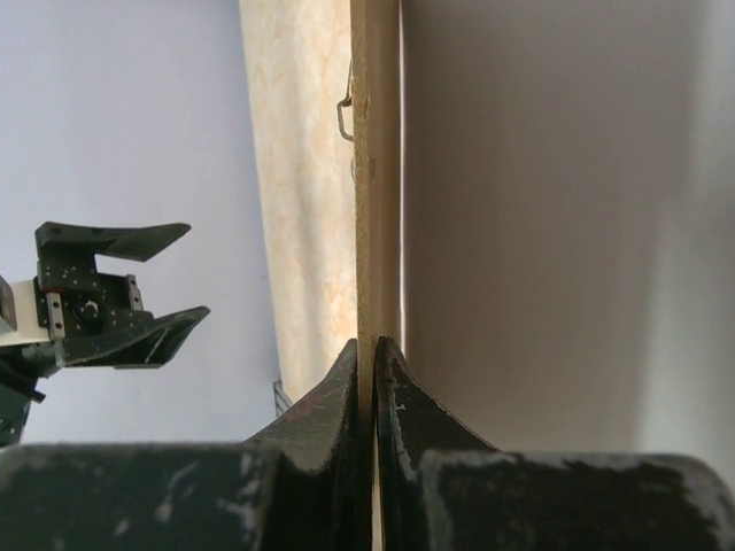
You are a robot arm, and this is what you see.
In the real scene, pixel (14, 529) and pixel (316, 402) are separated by 6.5 cm, point to point.
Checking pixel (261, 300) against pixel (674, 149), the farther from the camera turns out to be pixel (261, 300).
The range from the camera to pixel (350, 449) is 7.1 cm.
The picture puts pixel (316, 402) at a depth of 9.4 cm.
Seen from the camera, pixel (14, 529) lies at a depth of 3.1 cm.
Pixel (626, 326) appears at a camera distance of 22.0 cm.
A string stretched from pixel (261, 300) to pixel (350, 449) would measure 90.7 cm.
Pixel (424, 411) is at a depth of 9.0 cm.
